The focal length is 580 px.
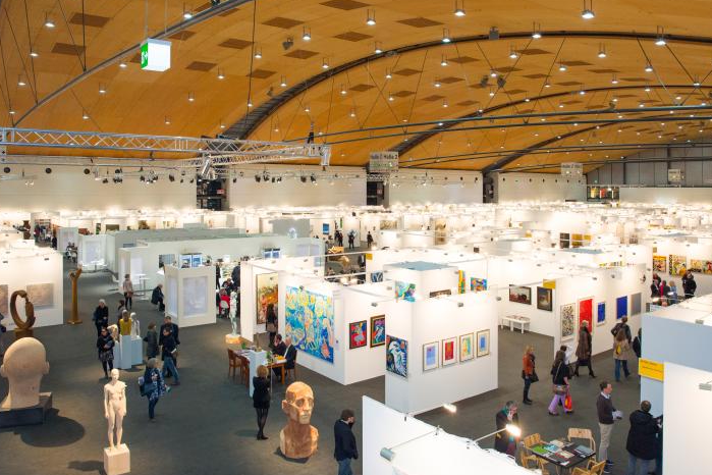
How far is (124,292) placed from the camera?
669 inches

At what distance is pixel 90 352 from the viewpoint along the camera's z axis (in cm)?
1298

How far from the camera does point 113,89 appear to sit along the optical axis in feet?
79.6

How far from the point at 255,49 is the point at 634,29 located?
40.8 feet

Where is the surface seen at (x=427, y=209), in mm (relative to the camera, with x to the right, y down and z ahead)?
(4995, -1963, 40546)

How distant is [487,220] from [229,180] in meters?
18.1

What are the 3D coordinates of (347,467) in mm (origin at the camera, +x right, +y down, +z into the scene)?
(-91, 2586, 6557)

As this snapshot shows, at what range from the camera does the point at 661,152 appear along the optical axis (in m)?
56.5

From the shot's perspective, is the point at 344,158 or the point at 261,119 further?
the point at 344,158

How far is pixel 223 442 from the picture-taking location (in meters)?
8.34

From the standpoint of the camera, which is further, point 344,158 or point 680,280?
point 344,158

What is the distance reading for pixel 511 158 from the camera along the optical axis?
54.2 m

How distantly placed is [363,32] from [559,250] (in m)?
9.64

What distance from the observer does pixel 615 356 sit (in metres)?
10.8

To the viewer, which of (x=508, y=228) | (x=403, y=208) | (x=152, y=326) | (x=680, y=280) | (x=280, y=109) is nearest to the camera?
(x=152, y=326)

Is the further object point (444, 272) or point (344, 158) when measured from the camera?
point (344, 158)

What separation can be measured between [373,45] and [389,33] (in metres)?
2.14

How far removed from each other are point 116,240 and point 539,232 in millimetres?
18202

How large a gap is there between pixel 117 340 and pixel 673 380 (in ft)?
32.5

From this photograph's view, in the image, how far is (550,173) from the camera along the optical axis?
6274 centimetres

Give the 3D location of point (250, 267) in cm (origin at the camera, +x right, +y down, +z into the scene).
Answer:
(-265, 75, 1453)

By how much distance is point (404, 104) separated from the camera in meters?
32.3

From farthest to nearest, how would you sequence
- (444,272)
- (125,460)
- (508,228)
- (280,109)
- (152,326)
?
(280,109)
(508,228)
(444,272)
(152,326)
(125,460)
